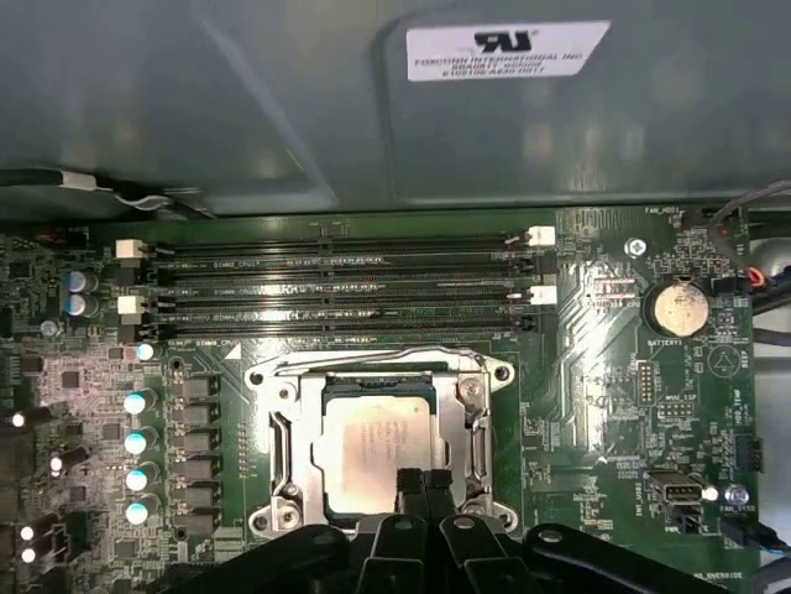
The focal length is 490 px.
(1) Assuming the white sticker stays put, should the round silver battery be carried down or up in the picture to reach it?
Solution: up
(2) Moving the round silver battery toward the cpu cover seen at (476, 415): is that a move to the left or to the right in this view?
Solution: left
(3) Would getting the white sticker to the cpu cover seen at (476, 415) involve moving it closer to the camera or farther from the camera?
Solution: farther
